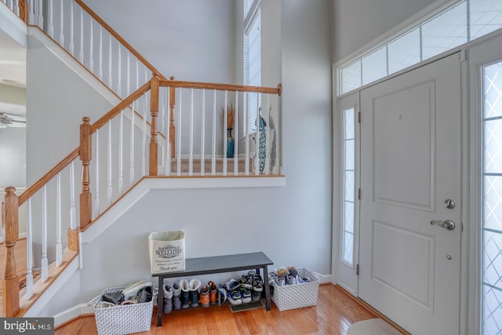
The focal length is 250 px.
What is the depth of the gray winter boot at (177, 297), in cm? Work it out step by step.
Edges: (176, 282), (176, 310)
Physical size across the line of sight ~ 24.4 cm
Size in the image = 310 - 282 = 28 px
Distance from the camera = focal length * physical size / size in the image = 250 * 24.4 / 28 = 217.9 cm
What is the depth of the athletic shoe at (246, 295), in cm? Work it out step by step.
Edges: (244, 287), (246, 303)
Physical size across the line of sight ~ 14.4 cm
Size in the image = sqrt((246 - 244)**2 + (303 - 287)**2) = 16 px
Distance from the camera = focal length * physical size / size in the image = 250 * 14.4 / 16 = 225.0 cm
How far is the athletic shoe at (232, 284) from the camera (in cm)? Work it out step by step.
Edges: (224, 285), (240, 285)
Physical size across the line of sight ~ 15.0 cm
Size in the image = 240 - 224 = 16 px
Distance from the camera = focal length * physical size / size in the image = 250 * 15.0 / 16 = 234.4 cm
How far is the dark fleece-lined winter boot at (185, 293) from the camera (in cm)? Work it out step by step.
Edges: (184, 279), (185, 308)
Physical size across the line of sight ~ 25.8 cm
Size in the image = sqrt((185 - 184)**2 + (308 - 279)**2) = 29 px
Distance from the camera = focal length * physical size / size in the image = 250 * 25.8 / 29 = 222.4 cm
